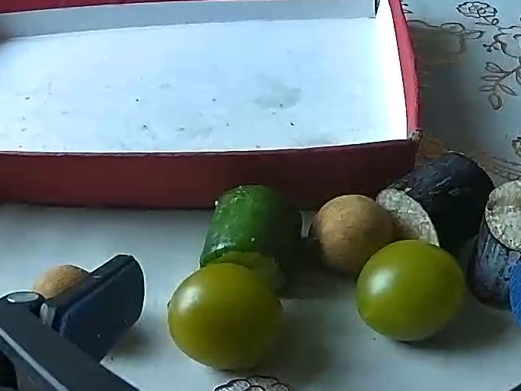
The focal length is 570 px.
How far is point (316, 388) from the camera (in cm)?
16.3
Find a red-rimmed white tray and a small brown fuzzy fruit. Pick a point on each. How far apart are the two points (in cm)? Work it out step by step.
Red-rimmed white tray: at (148, 93), depth ≈ 30.9 cm
Small brown fuzzy fruit: at (352, 227), depth ≈ 19.3 cm
Difference in the image plane ≈ 12.1 cm
Depth difference = 30.9 - 19.3 = 11.6 cm
Total distance = √(difference in the image plane² + depth difference²) = √(12.1² + 11.6²) = 16.8 cm
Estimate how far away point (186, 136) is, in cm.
27.7
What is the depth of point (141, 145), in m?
0.27
